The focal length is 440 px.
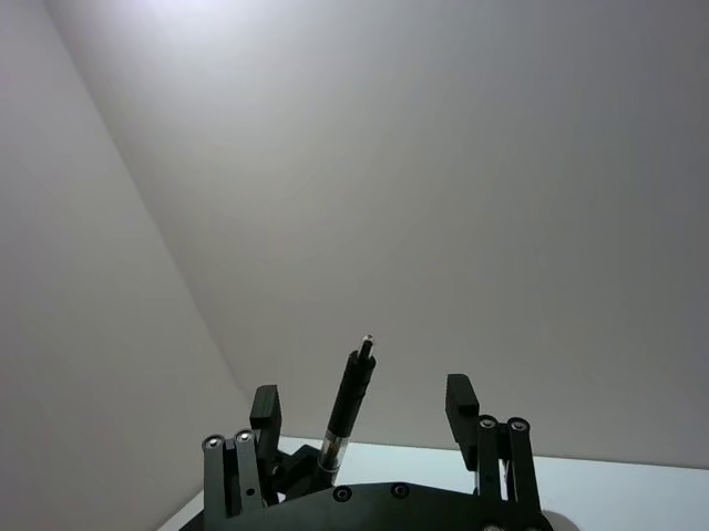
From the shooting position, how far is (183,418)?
2.777 feet

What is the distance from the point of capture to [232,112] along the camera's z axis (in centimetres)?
68.8

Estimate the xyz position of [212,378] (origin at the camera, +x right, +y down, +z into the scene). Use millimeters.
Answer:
(-295, 237, 910)

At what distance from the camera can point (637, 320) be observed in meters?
0.456

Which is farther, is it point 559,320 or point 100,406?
point 100,406

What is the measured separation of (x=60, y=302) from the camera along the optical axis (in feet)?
2.319

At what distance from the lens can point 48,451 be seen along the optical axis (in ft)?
2.167

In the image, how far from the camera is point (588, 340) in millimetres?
496

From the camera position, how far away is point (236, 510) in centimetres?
12.1

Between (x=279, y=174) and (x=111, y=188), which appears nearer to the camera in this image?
(x=279, y=174)

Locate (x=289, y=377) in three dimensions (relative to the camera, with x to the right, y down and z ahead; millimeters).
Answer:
(-128, 227, 883)

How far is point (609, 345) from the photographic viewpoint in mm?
484

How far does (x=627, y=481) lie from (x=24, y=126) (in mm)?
1008

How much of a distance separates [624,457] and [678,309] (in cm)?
20.9

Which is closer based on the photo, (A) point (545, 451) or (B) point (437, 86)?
(B) point (437, 86)

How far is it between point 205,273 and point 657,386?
0.796 metres

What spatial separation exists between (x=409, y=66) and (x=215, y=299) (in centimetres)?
64.1

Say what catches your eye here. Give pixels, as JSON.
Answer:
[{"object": "pen", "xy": [345, 416]}]
